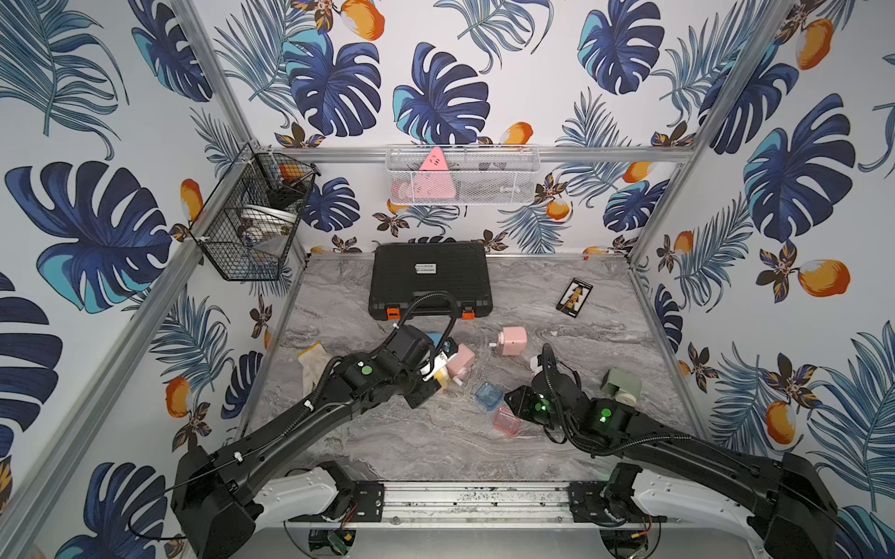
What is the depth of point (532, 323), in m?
1.072
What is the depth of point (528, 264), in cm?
122.7
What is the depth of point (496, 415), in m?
0.897
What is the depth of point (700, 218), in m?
0.889
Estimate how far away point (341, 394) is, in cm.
50.1
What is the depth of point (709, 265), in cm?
91.4
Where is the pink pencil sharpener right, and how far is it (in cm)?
(513, 341), 93.8 cm
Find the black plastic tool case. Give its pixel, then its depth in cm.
(453, 276), 107.8 cm
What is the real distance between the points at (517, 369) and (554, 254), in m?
0.522
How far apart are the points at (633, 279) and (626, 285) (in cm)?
6.8
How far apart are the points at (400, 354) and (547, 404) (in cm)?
27.7
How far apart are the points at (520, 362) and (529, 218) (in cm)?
48.1
